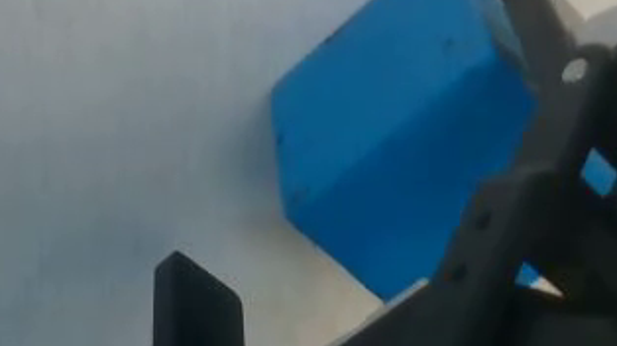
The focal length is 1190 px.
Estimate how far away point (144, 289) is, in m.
0.304
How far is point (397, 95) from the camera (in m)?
0.222
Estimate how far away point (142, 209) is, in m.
0.288
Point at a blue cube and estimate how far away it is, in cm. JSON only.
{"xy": [395, 111], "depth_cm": 21.9}
